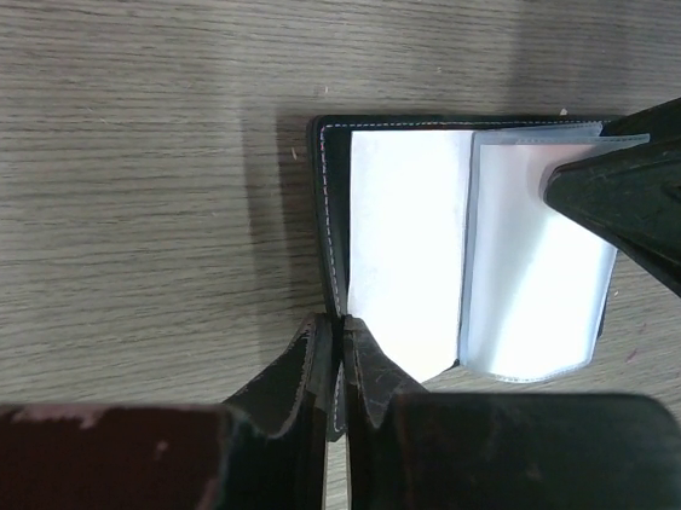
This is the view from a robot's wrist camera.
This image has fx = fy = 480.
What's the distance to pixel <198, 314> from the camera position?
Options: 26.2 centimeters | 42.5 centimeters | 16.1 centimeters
16.1 centimeters
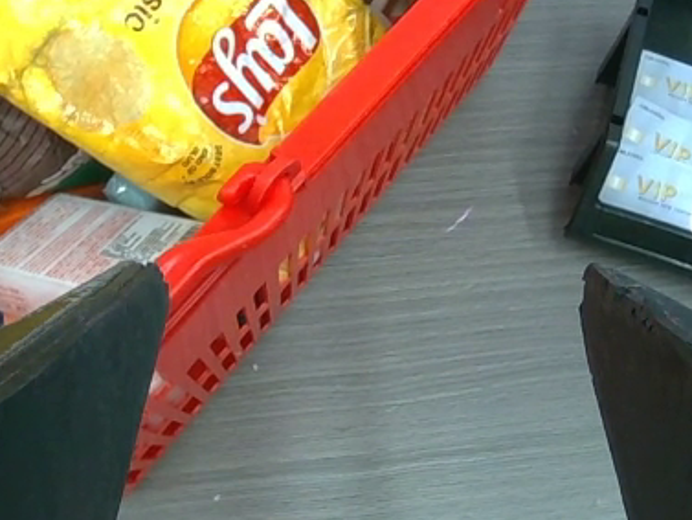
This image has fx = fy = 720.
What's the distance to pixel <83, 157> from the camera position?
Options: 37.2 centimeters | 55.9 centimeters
37.2 centimeters
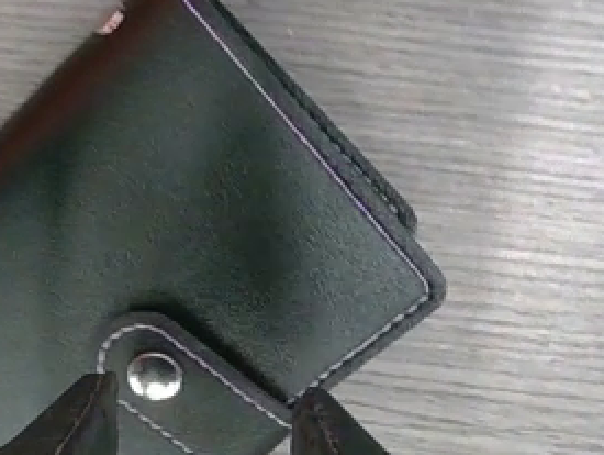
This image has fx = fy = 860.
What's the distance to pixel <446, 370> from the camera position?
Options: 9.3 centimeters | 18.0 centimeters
18.0 centimeters
